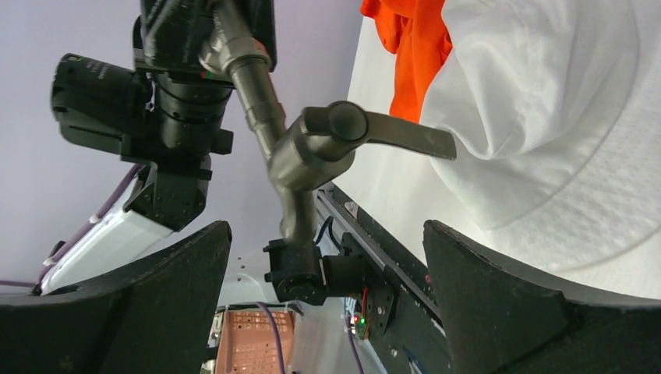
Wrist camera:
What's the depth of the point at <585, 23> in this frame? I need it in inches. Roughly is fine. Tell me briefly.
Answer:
About 8 inches.
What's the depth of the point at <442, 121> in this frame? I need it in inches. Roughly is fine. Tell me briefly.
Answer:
About 9 inches.
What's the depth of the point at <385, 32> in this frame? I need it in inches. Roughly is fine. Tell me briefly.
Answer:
About 19 inches.
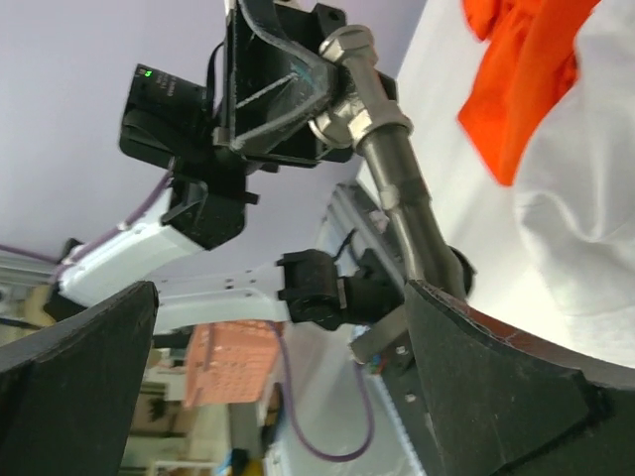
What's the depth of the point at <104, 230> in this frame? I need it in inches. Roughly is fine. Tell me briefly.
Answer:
About 30 inches.
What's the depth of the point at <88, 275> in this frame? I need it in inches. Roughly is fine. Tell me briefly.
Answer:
About 17 inches.
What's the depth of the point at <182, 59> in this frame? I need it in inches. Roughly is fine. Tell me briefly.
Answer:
About 26 inches.
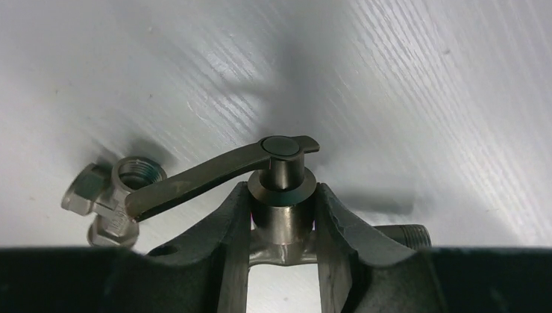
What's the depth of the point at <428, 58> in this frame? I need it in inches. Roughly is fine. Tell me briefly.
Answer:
About 5 inches.
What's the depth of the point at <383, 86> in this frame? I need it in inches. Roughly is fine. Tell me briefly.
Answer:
About 5 inches.
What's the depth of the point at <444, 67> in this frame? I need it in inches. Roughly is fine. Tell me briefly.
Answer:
About 5 inches.
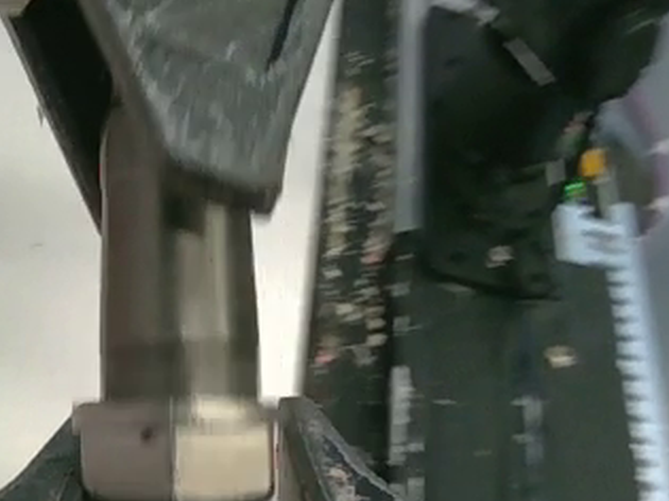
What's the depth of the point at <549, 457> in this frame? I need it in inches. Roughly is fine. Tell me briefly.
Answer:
About 16 inches.
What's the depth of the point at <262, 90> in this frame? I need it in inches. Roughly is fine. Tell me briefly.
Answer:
About 4 inches.
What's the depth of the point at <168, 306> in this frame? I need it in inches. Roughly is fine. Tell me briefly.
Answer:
About 4 inches.
